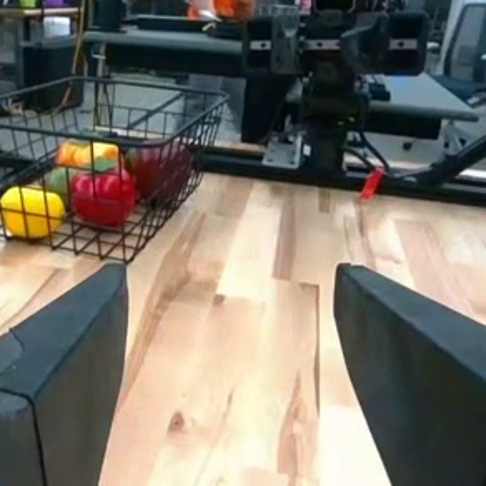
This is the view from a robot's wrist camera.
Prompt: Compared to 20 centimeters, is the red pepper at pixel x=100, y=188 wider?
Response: no

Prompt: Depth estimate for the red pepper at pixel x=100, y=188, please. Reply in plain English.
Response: Estimated at 54.5 centimeters.

